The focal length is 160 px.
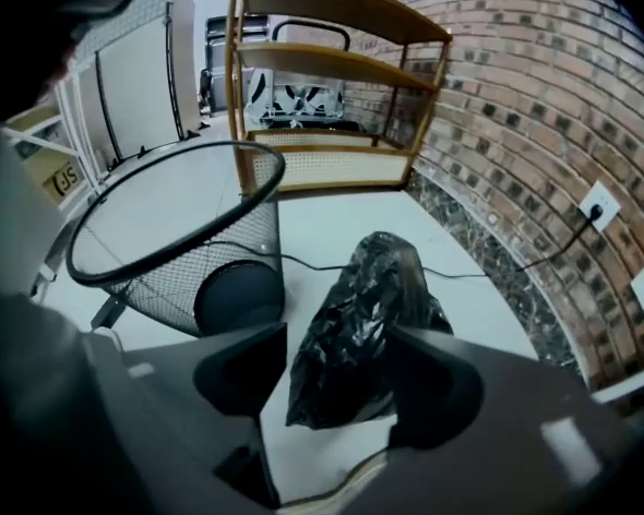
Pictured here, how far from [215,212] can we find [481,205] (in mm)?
894

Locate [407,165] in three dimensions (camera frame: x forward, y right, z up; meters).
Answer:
(0.575, 0.353, 0.383)

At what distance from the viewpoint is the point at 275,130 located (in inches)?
22.70

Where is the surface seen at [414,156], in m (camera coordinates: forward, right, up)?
(0.554, 0.379, 0.418)

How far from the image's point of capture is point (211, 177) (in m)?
0.663

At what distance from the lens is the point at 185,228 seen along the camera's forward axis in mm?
442

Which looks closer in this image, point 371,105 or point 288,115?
point 371,105

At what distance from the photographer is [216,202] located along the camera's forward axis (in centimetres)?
53.5

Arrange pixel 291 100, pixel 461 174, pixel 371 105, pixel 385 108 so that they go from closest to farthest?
pixel 461 174, pixel 385 108, pixel 371 105, pixel 291 100

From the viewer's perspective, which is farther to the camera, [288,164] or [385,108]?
[385,108]

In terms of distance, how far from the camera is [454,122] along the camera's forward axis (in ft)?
1.222

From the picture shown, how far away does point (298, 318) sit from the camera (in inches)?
12.55

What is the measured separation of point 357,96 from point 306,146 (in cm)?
91.1

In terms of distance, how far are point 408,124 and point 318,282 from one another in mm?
797

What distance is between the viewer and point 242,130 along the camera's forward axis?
0.511 meters

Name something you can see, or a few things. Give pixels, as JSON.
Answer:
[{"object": "trash bag", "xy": [359, 313]}]

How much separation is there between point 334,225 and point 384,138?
1.974ft

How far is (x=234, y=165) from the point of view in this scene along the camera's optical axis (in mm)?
754
